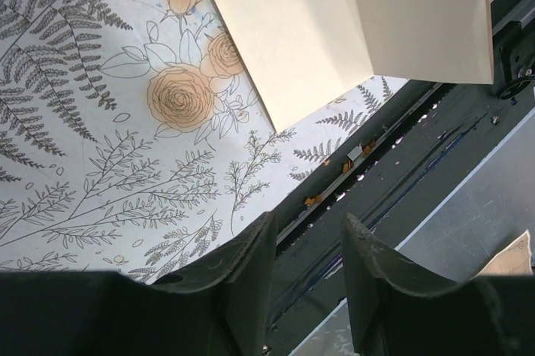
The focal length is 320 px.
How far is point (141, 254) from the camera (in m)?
0.231
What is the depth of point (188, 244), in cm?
24.6
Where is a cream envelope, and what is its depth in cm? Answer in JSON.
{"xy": [317, 42], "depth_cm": 22.8}
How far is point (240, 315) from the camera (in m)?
0.075
